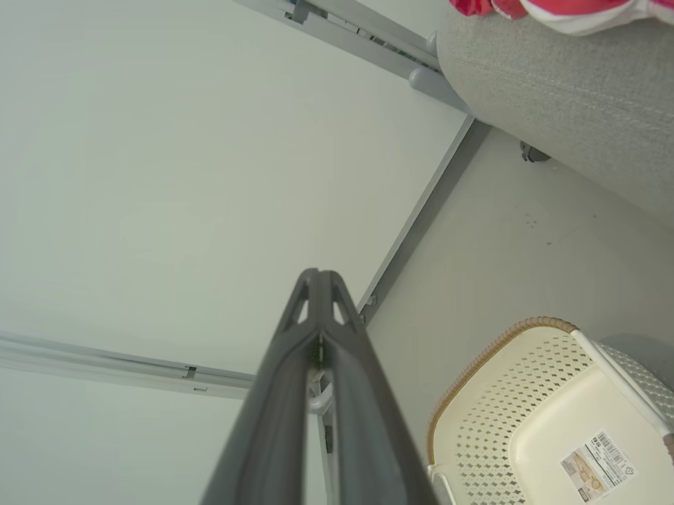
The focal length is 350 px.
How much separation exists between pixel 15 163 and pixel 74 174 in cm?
11.3

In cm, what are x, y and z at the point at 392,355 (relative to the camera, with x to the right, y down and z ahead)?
(14.4, 27.1, 91.3)

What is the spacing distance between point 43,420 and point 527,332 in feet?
3.270

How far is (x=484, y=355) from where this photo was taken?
1.512 ft

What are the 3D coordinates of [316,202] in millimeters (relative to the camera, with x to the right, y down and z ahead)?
(-50, -118, 808)

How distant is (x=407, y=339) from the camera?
876 millimetres

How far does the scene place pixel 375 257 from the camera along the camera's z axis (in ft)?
3.032

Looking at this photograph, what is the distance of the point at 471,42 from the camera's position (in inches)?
13.47

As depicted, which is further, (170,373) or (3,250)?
(170,373)

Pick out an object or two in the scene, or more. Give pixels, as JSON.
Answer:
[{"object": "clothing", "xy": [590, 8]}]

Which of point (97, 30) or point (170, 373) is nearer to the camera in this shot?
point (97, 30)

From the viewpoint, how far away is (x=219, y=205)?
77.2cm

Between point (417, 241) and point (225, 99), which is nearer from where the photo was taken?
point (225, 99)

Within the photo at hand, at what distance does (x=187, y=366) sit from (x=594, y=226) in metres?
1.056

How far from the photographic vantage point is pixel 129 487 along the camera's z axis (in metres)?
0.701

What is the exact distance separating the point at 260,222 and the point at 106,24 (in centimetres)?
47.2

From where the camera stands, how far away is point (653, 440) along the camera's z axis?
395 mm

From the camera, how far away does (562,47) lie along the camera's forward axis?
23.4cm
